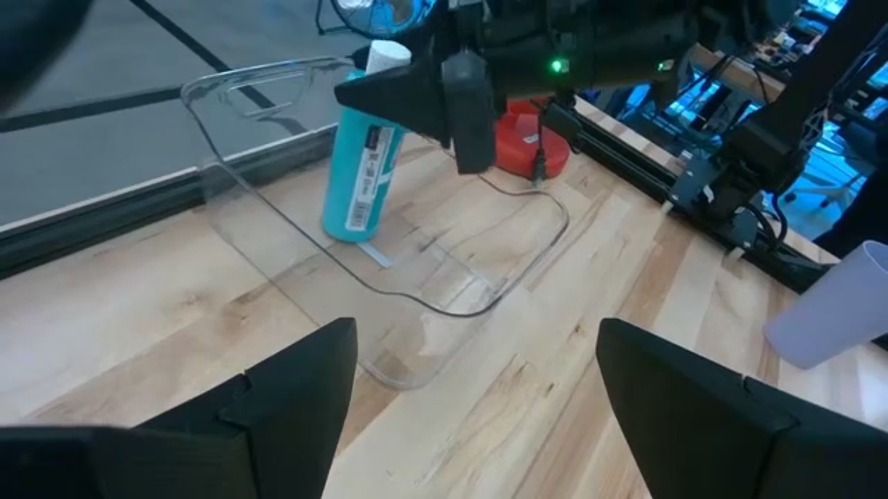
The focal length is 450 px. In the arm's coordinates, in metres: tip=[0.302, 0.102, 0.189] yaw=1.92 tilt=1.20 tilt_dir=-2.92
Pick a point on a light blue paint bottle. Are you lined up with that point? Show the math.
Light blue paint bottle: at (368, 133)
Going straight down, the gripper lands: below the image
Gap right in the image: about -0.045 m
Gap up in the image: about 0.223 m
Image right, in the arm's axes = (cos(yaw), sin(yaw)) = (cos(1.92), sin(1.92)) = (-0.342, 0.940)
Image up, in the arm's axes = (-sin(yaw), cos(yaw)) = (-0.940, -0.342)
Move = gap right * image right + gap up * image up = -0.045 * (-0.342, 0.940) + 0.223 * (-0.940, -0.342) = (-0.194, -0.119) m
Target = tip + move = (0.302, 0.102) + (-0.194, -0.119) = (0.108, -0.017) m
Length of the move = sqrt((-0.194)^2 + (-0.119)^2) = 0.228 m
Lined up (within 0.02 m)? 0.228 >= 0.02, so no
